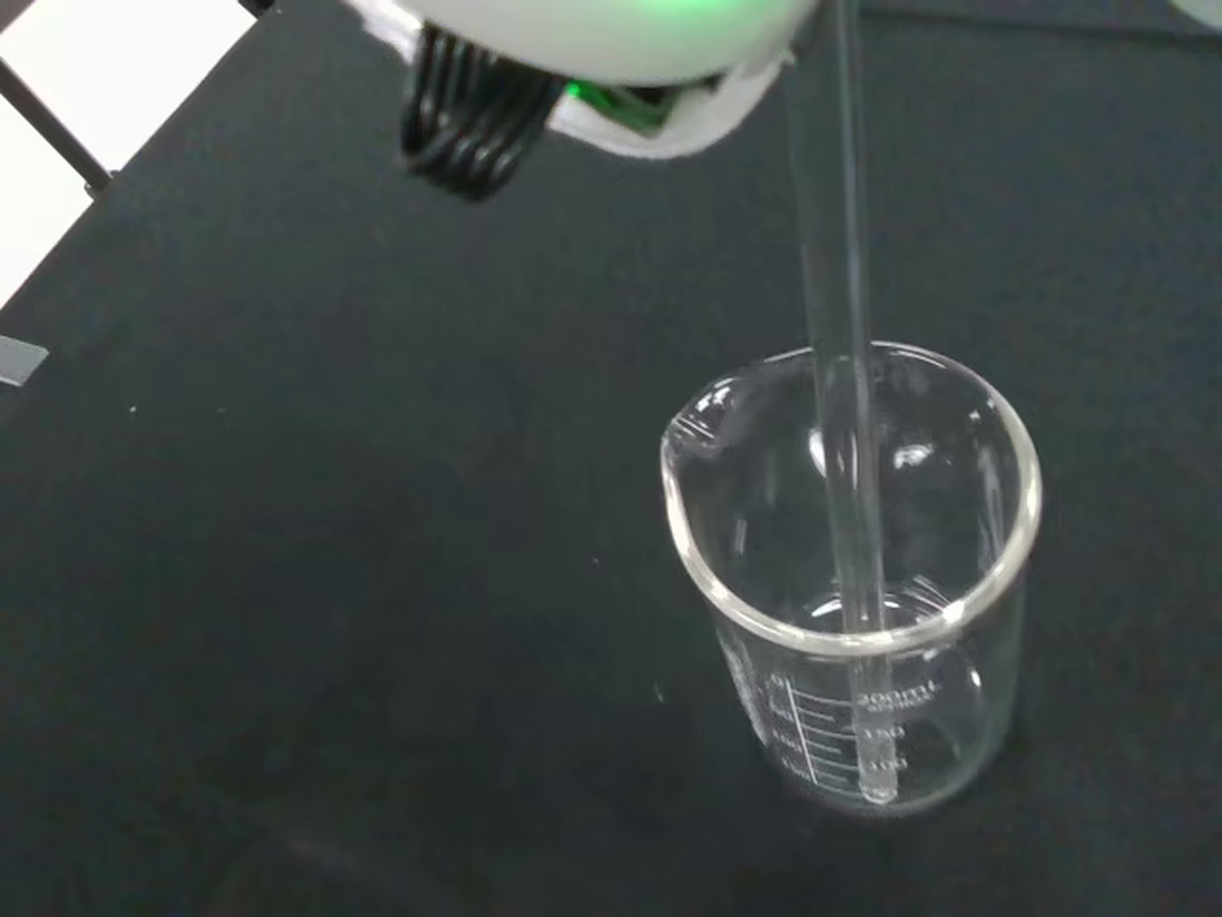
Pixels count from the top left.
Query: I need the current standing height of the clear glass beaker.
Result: 10.1 centimetres
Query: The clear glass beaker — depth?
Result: 22.8 centimetres
